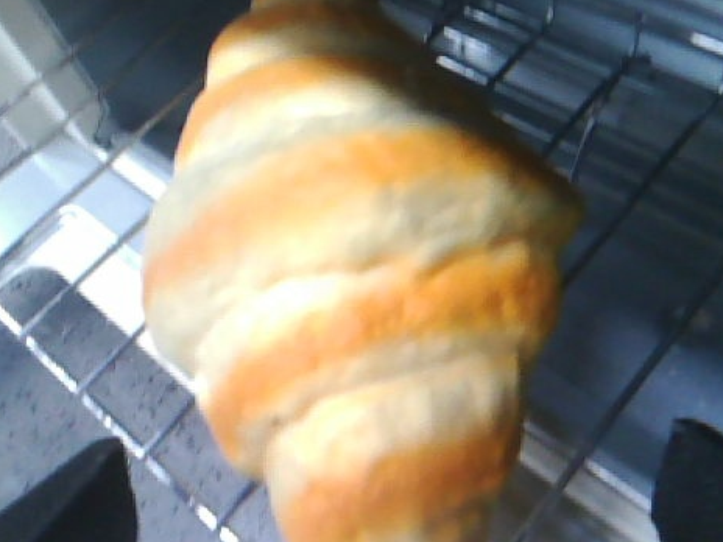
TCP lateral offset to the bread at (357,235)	7 millimeters left.
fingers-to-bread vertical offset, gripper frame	34 millimeters up.
